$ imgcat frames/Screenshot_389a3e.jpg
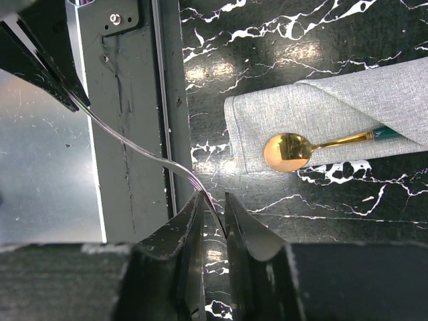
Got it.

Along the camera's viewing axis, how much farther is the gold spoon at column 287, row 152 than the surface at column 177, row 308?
19 cm
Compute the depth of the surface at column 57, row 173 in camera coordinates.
44 cm
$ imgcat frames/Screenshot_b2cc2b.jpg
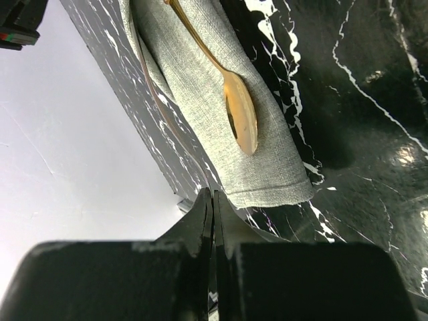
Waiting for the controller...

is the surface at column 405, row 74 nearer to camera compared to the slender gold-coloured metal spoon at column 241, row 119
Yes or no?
yes
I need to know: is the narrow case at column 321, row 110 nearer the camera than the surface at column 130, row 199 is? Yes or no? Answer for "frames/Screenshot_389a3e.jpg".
yes
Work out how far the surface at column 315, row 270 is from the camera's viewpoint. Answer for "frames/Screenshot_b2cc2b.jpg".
3 cm
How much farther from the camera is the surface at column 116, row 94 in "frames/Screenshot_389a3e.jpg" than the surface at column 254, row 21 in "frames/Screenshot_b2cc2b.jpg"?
24 cm
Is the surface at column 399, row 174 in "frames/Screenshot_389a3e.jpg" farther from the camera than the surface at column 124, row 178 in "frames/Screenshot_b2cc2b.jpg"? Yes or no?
no
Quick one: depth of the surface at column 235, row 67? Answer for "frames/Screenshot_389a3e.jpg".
30 cm
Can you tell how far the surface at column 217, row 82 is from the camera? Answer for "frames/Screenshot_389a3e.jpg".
31 cm
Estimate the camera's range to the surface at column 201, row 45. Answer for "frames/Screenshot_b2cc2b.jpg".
14 cm
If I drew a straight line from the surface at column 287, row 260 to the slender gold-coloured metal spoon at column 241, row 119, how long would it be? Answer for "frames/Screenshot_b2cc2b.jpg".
11 cm
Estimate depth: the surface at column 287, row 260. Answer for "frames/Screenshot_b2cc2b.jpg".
3 cm
